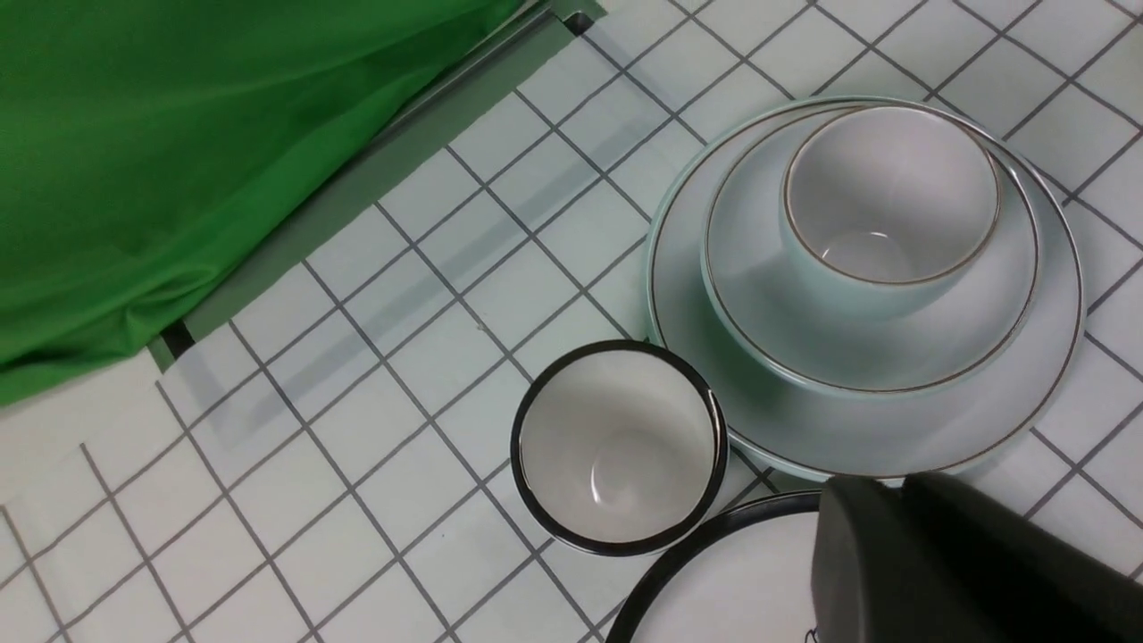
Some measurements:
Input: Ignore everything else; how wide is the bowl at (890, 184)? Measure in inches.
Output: I'd estimate 2.8 in.
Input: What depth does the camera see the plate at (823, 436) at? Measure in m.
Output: Maybe 0.332 m.
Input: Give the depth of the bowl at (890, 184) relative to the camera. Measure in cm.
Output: 31.8 cm.
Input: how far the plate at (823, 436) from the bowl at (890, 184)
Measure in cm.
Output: I get 10.4 cm.
